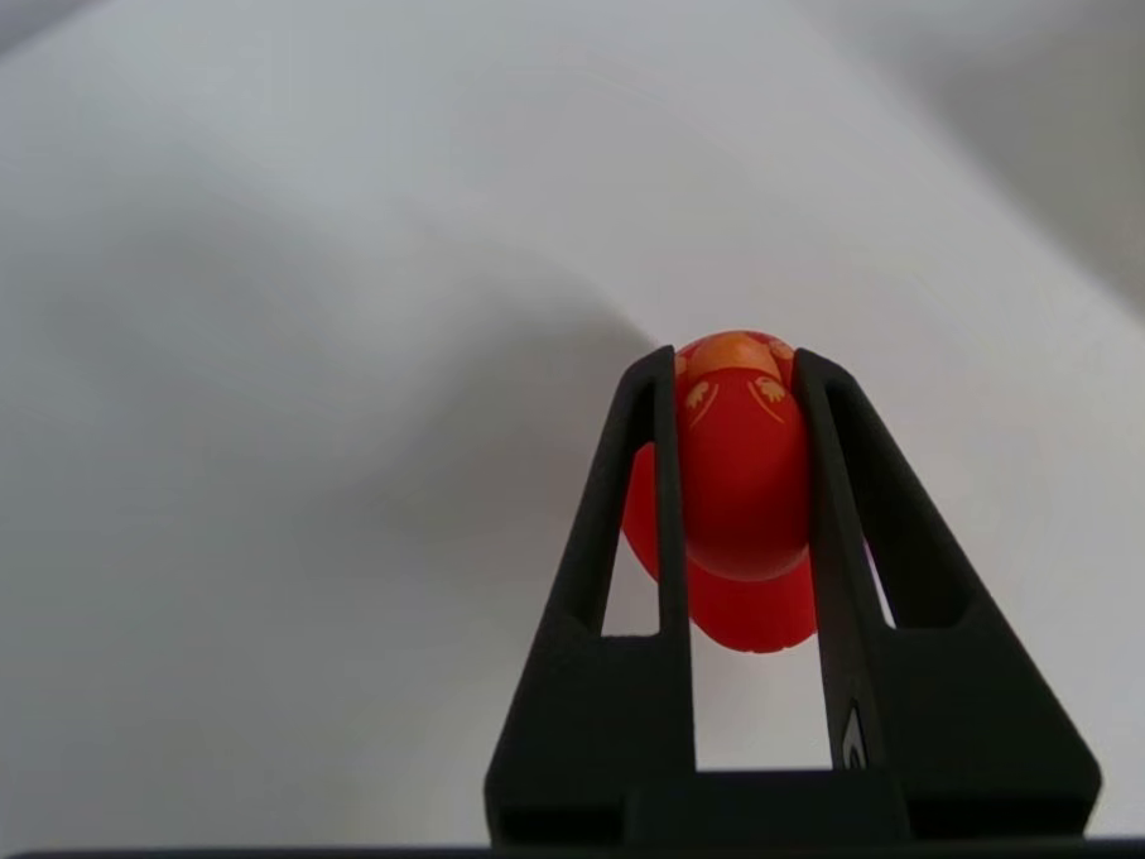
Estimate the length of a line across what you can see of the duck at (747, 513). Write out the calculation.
Physical span ≈ 5.2 cm
Endpoints: (734, 331), (757, 653)
Span in pixels = √((757 − 734)² + (653 − 331)²) = 323 px
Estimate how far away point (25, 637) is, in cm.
16.2
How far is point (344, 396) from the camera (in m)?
0.183
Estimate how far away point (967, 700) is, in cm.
7.0
